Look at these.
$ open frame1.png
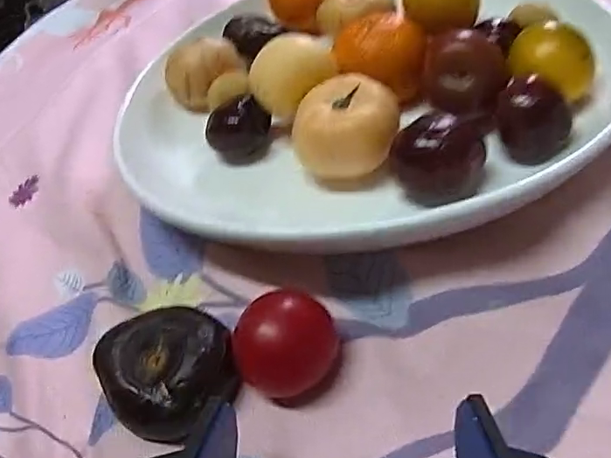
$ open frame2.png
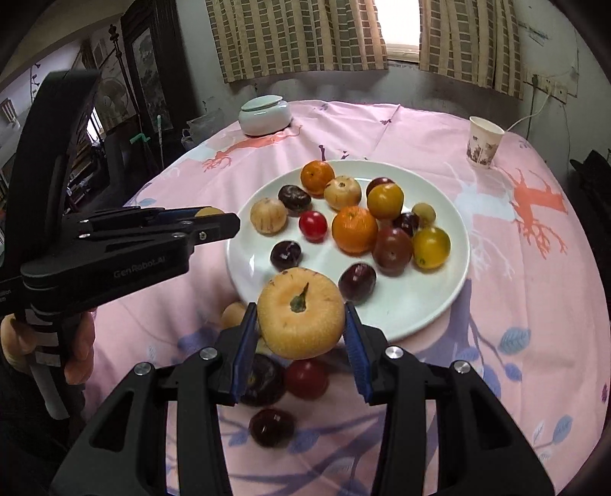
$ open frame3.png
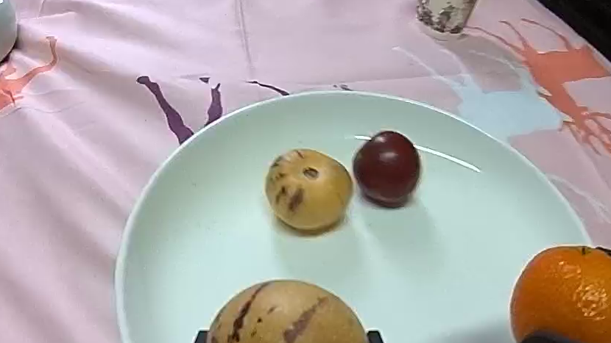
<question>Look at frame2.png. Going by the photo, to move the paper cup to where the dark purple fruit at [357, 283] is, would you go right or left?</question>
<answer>left</answer>
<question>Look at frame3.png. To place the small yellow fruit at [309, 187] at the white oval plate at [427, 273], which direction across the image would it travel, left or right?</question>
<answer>right</answer>
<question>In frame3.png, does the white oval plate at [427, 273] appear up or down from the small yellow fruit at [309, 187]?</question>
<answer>down</answer>
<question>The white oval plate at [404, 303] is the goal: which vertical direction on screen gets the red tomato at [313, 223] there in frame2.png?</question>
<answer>down</answer>
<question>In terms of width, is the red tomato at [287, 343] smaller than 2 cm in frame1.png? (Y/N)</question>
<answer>N</answer>
